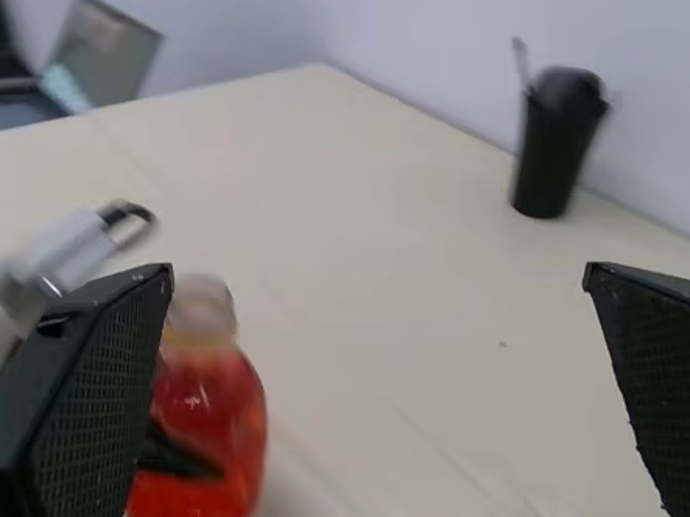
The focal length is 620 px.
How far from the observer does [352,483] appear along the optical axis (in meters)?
0.374

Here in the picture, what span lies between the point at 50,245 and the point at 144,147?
19.65 inches

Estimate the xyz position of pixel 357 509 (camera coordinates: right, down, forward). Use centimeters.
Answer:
(0.7, 14.4, 36.1)

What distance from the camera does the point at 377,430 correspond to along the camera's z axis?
1.335 feet

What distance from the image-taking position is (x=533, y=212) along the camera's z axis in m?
0.630

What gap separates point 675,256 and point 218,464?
504mm

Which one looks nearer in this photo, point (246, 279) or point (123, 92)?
point (246, 279)

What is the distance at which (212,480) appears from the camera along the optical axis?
26.0 centimetres

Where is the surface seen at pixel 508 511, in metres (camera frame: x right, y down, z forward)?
(0.095, 0.147, 0.368)

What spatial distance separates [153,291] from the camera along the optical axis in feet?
0.309

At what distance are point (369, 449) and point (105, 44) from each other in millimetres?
841

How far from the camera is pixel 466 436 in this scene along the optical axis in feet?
1.341

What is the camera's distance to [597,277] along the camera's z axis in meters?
0.103

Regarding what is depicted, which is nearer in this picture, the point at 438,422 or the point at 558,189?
the point at 438,422

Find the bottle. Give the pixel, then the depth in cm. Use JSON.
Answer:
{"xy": [192, 435], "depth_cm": 25.2}

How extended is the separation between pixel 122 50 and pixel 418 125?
0.491 metres

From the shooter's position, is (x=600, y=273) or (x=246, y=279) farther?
(x=246, y=279)

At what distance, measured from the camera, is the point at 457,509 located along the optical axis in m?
0.366
